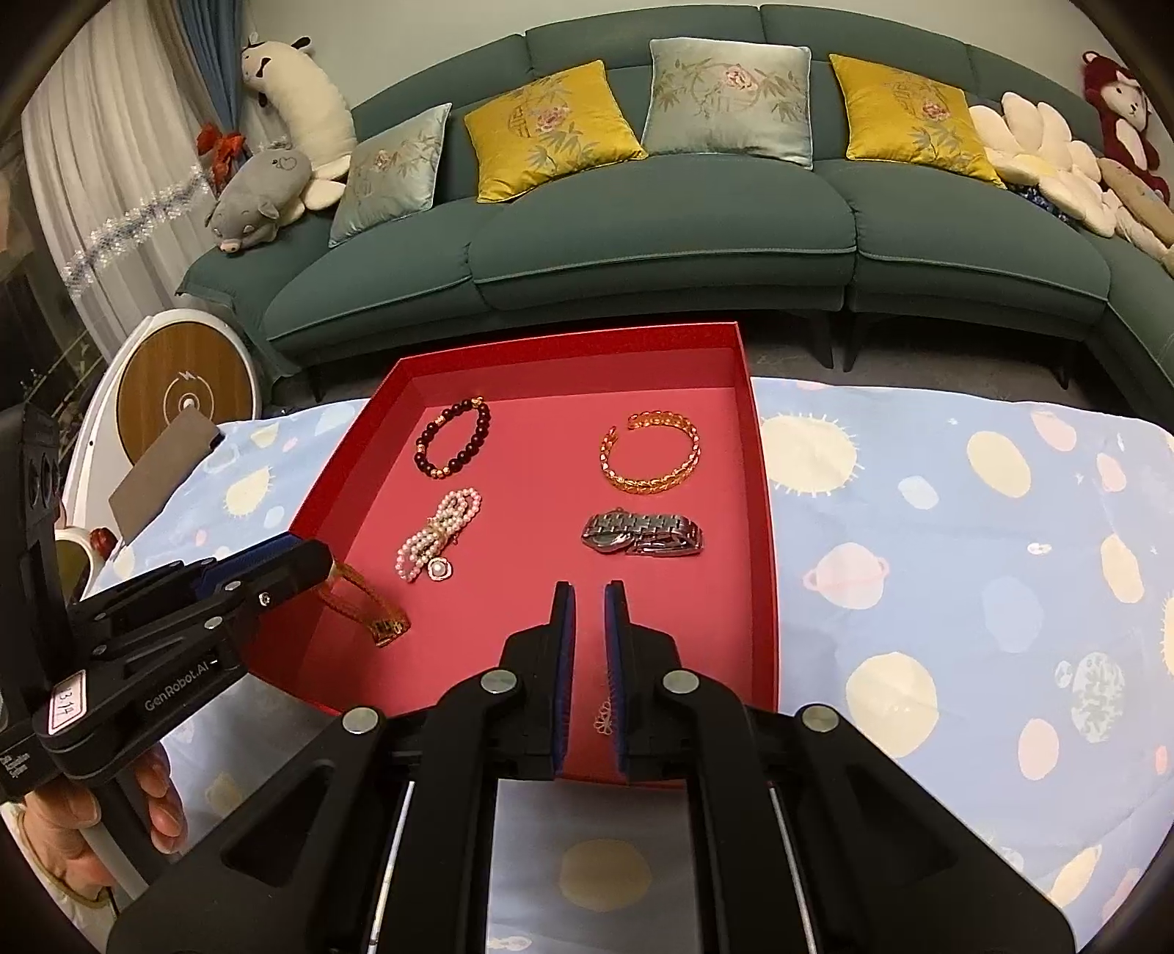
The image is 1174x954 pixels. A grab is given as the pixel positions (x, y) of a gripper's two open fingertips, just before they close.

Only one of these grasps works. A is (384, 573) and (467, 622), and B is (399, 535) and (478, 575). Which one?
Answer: B

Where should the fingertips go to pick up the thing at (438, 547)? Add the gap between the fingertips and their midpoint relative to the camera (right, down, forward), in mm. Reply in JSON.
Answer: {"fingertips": [[390, 542], [486, 560]], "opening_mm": 68, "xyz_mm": [-83, 41, 235]}

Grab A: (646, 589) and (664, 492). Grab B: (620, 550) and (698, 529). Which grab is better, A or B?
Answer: A

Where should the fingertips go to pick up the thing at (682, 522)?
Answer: [[646, 565], [658, 510]]

